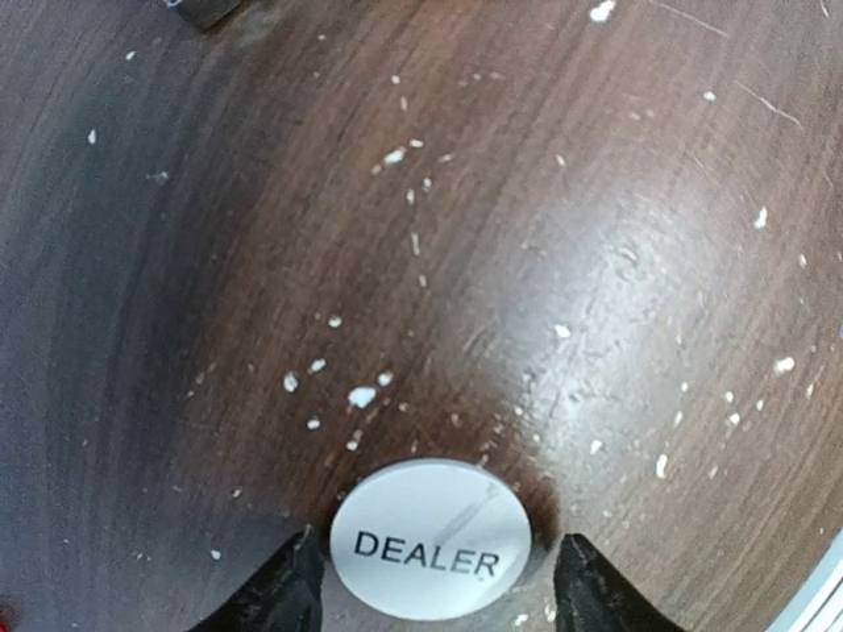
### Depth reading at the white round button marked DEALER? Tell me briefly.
Its depth is about 9.7 cm.

